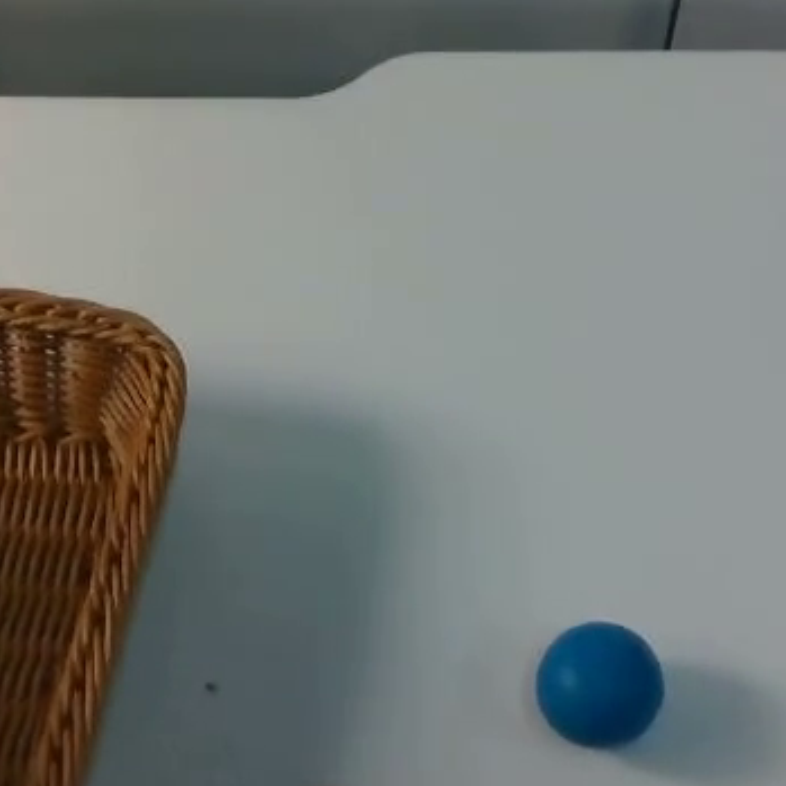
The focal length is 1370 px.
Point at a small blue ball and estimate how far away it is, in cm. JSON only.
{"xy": [602, 679], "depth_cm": 47.1}
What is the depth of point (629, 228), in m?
0.610
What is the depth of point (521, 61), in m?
0.663
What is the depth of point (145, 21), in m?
0.699
